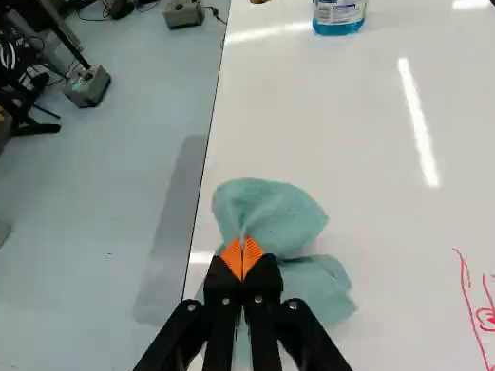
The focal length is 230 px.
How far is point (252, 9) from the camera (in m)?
0.63
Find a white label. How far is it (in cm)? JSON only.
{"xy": [341, 4], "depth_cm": 45.4}
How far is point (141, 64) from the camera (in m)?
2.08
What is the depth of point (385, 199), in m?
0.32
